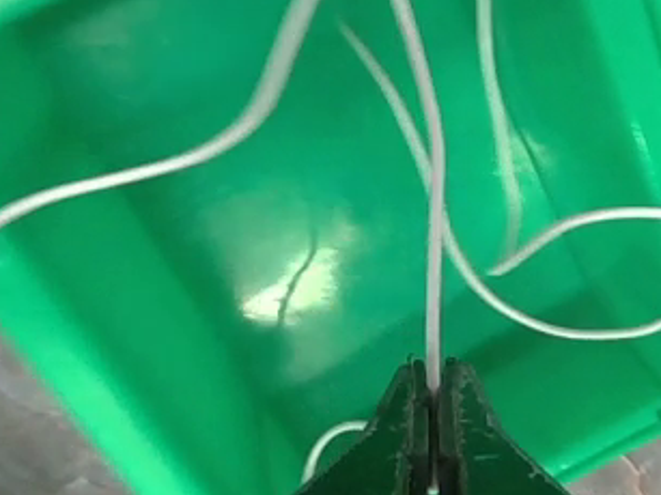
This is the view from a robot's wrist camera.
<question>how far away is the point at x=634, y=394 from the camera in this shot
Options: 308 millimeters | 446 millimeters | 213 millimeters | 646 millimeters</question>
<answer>213 millimeters</answer>
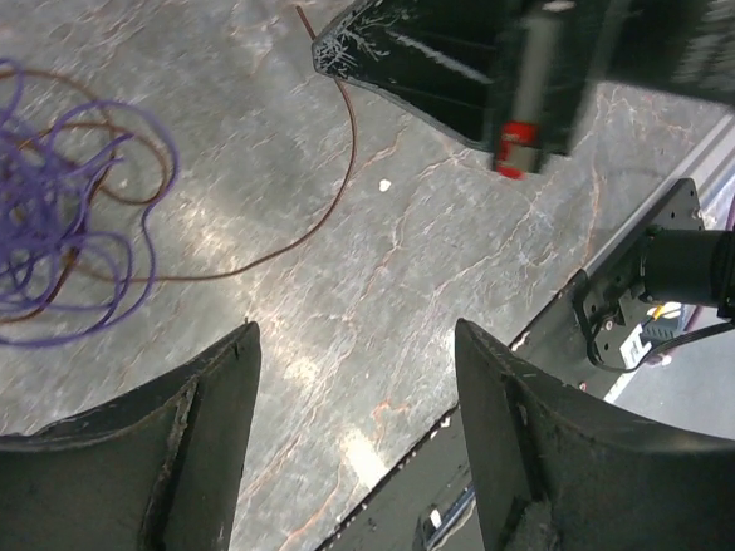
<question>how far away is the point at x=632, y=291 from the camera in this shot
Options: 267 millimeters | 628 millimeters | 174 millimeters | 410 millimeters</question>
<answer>410 millimeters</answer>
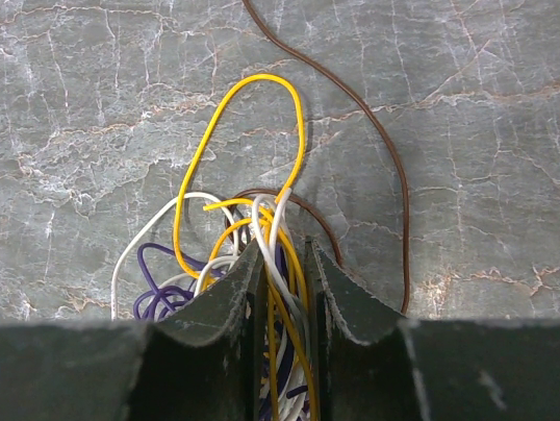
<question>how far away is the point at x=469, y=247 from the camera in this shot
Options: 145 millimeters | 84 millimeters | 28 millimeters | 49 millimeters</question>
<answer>145 millimeters</answer>
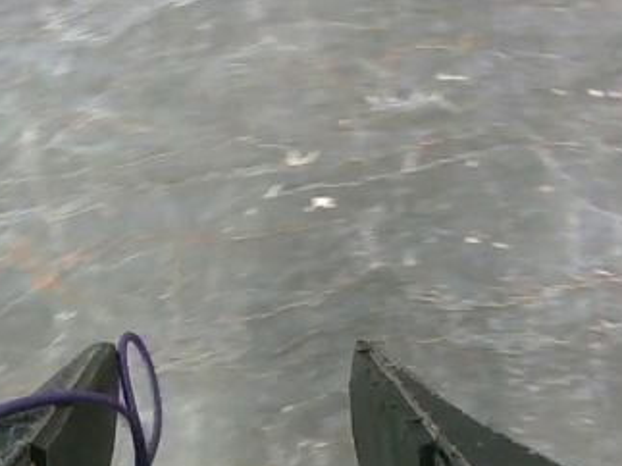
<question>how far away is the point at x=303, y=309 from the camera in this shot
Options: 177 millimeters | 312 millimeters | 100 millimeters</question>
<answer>312 millimeters</answer>
